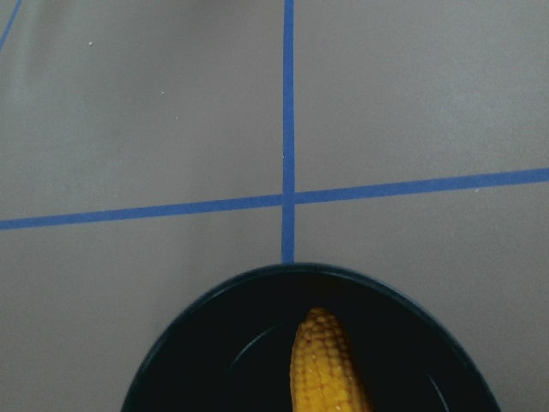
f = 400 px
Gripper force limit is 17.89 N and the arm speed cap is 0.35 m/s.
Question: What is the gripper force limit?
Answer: The gripper force limit is 17.89 N.

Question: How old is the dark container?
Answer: The photo can't show how old the dark container is.

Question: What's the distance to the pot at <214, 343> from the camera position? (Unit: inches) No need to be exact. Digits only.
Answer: 10

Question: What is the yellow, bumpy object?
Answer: It is an ear of corn.

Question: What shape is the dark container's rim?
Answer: Round, like a circle.

